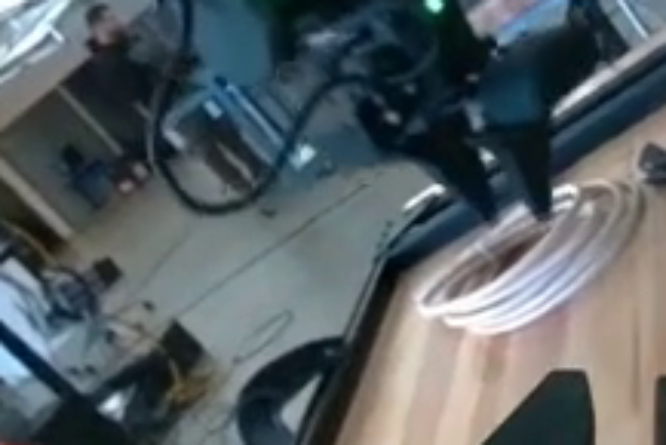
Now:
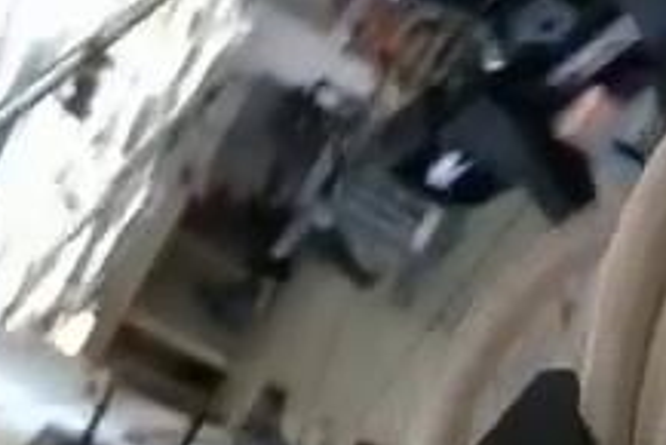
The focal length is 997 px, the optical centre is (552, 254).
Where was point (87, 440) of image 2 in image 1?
out of view
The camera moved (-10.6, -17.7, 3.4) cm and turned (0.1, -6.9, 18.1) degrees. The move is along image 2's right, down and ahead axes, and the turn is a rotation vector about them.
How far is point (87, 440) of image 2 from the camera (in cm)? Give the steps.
In image 1: out of view, so can't triangulate
Depth by eye ≈ 466.3 cm
